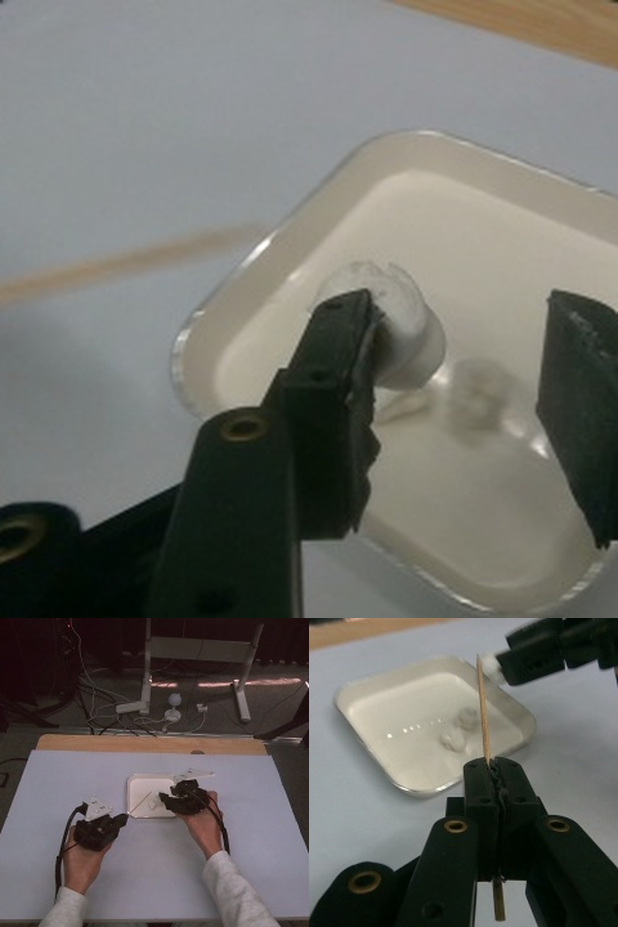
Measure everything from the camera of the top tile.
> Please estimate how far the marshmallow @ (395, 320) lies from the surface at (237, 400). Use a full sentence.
As the crow flies, the marshmallow @ (395, 320) to the surface at (237, 400) is 3.8 inches.
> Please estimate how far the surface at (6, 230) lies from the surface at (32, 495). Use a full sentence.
As the crow flies, the surface at (6, 230) to the surface at (32, 495) is 5.3 inches.
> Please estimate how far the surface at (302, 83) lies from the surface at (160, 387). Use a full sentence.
As the crow flies, the surface at (302, 83) to the surface at (160, 387) is 7.1 inches.
